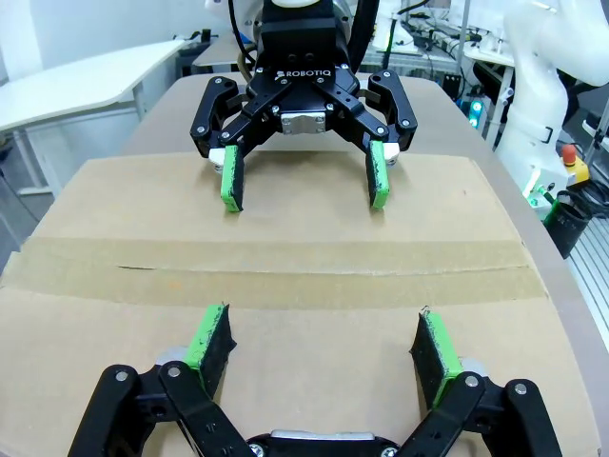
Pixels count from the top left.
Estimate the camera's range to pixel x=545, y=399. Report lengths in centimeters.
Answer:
11.8 cm
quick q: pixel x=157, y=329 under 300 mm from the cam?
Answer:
yes
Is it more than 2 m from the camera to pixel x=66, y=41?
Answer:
no
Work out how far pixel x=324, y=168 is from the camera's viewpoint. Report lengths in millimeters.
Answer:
252 mm
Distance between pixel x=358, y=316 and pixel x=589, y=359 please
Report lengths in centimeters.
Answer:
26.7 cm
